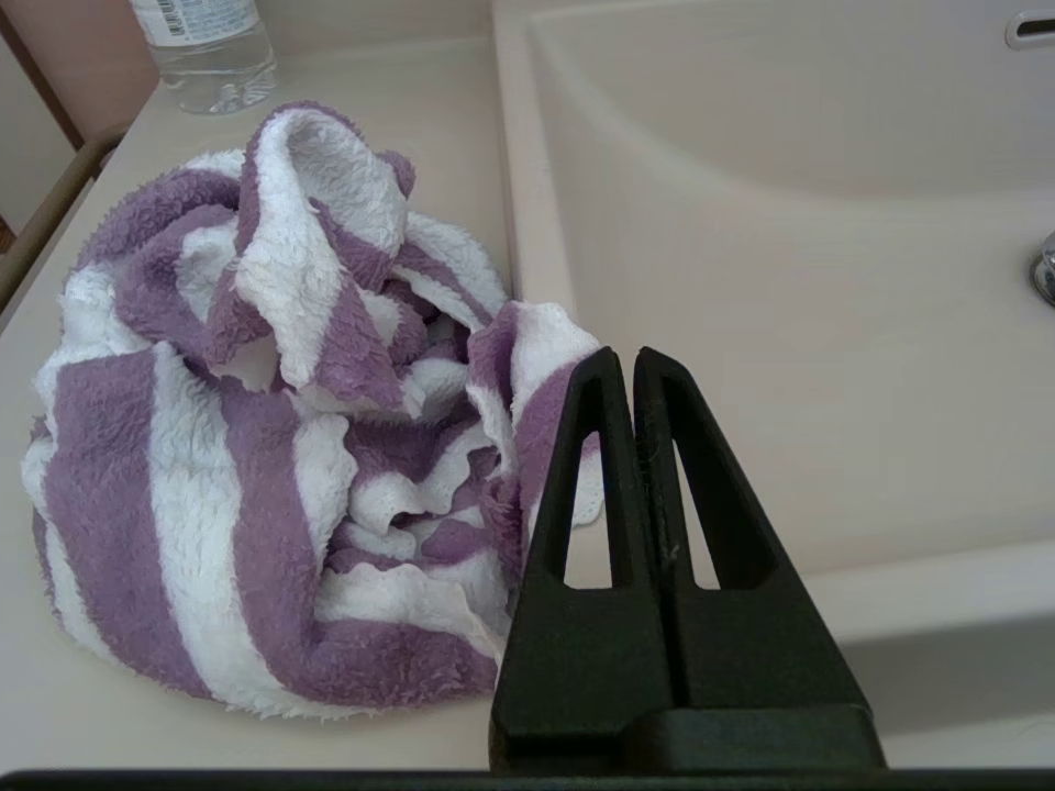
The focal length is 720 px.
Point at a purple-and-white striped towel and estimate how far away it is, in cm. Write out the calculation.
Location: (277, 461)
Endpoints: (214, 699), (381, 150)
Span in the image = √((381 − 214)² + (699 − 150)²) = 574 px
Actual span ≈ 14.5 cm
Distance = focal length × actual span / span in the image = 720 × 14.5 / 574 = 18.2 cm
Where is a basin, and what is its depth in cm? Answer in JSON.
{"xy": [848, 363], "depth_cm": 32.5}
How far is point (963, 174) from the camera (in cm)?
40.0
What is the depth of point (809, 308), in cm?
35.2
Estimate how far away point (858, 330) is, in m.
0.340
